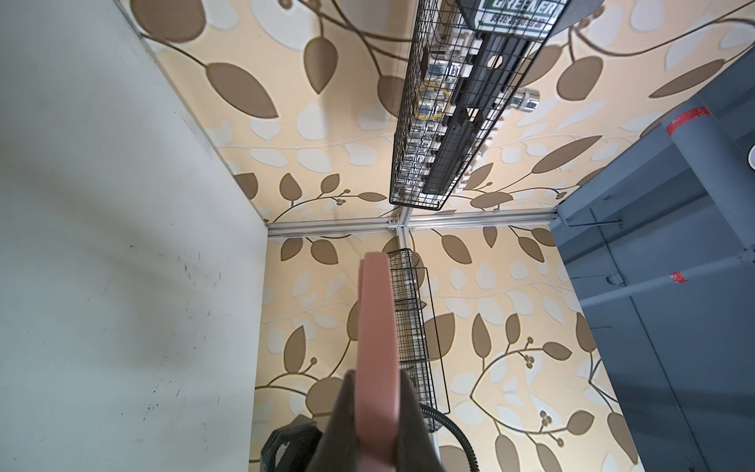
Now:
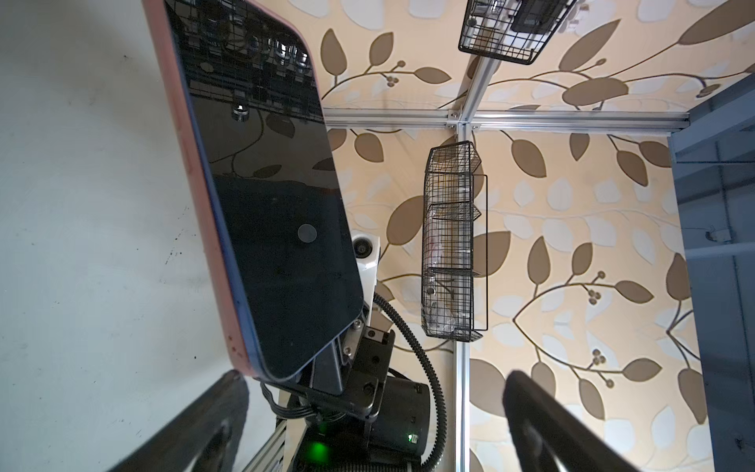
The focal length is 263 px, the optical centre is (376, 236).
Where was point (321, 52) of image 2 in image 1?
[279, 187]
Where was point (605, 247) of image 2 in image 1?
[527, 316]
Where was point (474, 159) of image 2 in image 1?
[414, 257]
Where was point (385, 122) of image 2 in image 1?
[337, 230]
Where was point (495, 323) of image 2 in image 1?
[455, 404]
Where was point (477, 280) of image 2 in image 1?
[433, 363]
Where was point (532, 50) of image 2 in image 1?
[438, 202]
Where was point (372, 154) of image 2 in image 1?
[327, 258]
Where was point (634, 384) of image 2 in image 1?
[578, 438]
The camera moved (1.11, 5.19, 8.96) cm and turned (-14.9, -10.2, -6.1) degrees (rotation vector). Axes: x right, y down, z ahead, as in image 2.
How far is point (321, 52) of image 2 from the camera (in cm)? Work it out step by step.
Match in image 1: (279, 187)
Lens distortion: small, but non-square pixels can throw off triangulation
Depth by eye: about 53.8 cm
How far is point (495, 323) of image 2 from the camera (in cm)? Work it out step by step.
Match in image 1: (455, 404)
Lens distortion: small, but non-square pixels can throw off triangulation
Depth by eye: about 62.4 cm
